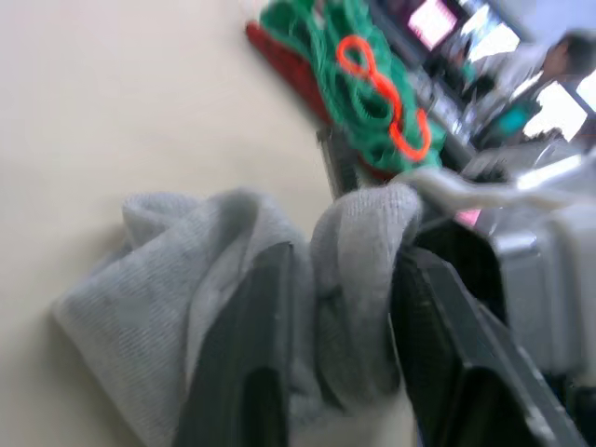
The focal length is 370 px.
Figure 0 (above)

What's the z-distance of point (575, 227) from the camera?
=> ~80 mm
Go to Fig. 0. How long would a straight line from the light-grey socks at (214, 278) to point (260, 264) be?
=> ~23 mm
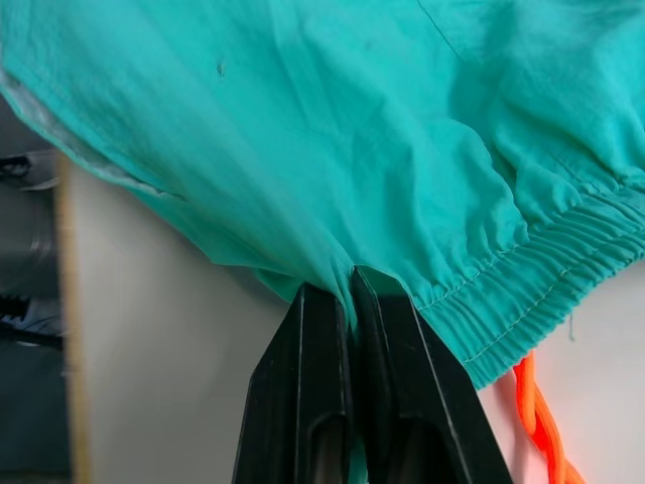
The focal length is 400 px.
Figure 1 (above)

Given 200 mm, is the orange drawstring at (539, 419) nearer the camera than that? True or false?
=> true
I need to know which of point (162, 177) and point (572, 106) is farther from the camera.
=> point (572, 106)
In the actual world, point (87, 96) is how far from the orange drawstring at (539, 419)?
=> ~152 mm
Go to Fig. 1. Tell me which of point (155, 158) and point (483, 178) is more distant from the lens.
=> point (483, 178)
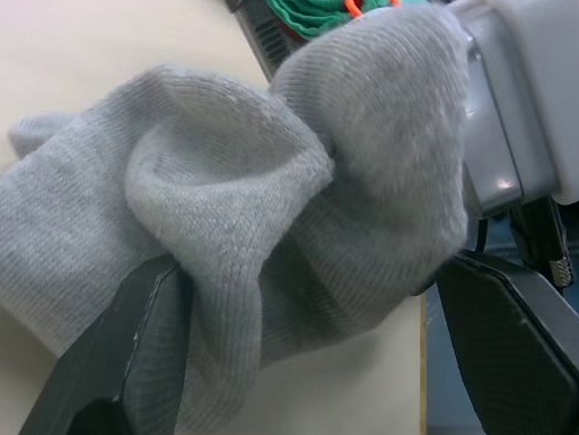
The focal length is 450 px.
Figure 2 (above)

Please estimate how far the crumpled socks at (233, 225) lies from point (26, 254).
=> ~45 mm
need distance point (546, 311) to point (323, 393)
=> ~102 mm
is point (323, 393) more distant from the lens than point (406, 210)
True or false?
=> true
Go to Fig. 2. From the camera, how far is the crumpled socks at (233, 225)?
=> ~78 mm
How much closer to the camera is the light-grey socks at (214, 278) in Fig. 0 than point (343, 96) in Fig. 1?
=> 31 mm
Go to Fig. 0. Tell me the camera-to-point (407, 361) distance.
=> ~75 mm
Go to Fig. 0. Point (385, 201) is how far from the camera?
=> ~85 mm
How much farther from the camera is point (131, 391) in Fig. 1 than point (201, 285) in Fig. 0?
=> 22 mm
